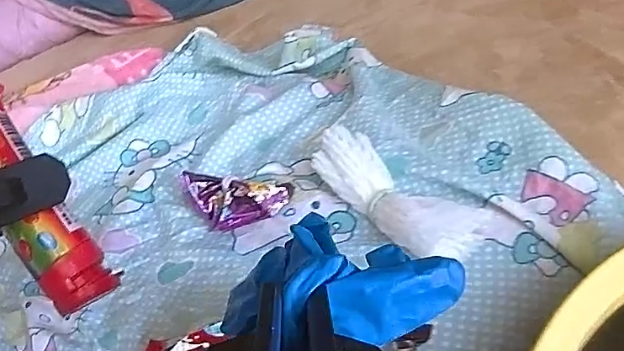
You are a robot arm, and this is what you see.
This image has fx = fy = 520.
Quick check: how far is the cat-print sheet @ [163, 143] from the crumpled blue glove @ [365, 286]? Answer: The distance is about 41.3 cm.
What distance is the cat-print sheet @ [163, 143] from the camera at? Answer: It's roughly 51.2 cm from the lens.
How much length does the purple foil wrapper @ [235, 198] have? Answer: It comes to about 6.9 cm.
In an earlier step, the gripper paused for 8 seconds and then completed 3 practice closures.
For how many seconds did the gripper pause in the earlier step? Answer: 8 seconds
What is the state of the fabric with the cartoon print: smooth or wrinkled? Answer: Wrinkled
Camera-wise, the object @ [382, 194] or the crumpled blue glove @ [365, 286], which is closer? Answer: Going with the crumpled blue glove.
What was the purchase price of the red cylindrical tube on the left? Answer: The price of the tube cannot be determined from the photo.
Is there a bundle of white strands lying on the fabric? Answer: Yes, a bundle of white strands is lying on the fabric.
